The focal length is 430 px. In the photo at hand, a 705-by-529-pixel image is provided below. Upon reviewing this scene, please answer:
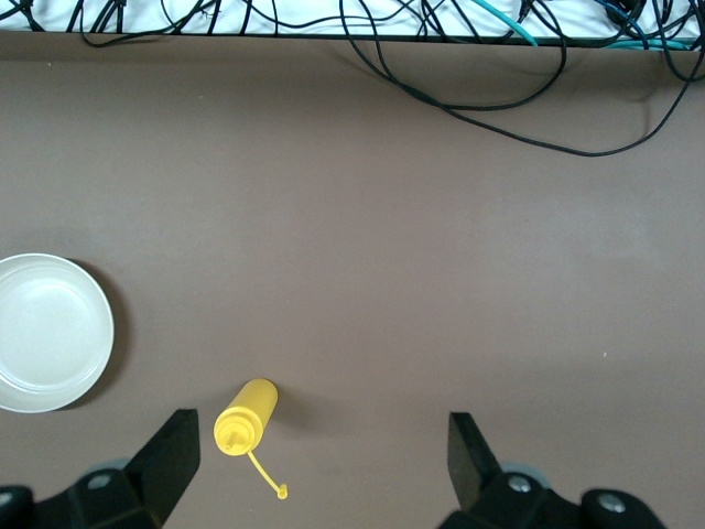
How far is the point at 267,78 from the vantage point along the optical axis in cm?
57.2

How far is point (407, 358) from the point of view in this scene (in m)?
0.564

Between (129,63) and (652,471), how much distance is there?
2.924 ft

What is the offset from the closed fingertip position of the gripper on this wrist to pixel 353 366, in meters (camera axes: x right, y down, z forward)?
(0.008, 0.072, 0.398)

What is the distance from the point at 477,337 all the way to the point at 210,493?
1.330ft

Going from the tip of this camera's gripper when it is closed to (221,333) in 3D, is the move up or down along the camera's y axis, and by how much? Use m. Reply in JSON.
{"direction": "down", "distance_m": 0.028}

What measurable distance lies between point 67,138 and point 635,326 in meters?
0.803

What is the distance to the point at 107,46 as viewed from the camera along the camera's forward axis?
0.567 meters

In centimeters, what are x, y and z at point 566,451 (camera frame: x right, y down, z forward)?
(28.2, 24.7, 56.5)

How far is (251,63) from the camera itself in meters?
0.572

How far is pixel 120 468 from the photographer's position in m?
0.112

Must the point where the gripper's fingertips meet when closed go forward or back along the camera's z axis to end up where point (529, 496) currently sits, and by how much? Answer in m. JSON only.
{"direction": "back", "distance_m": 0.065}

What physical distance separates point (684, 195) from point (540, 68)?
26.4 cm

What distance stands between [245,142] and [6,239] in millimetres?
339

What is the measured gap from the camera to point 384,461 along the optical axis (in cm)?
55.9

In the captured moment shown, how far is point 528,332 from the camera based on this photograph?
569 millimetres

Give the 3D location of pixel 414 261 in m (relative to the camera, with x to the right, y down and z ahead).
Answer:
(0.079, -0.006, 0.568)

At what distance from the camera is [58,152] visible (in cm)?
56.1

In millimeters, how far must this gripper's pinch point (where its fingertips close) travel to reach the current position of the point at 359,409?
417

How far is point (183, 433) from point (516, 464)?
0.544 m

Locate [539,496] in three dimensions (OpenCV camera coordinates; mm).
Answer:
(43, 54, 100)

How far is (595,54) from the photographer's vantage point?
584 mm
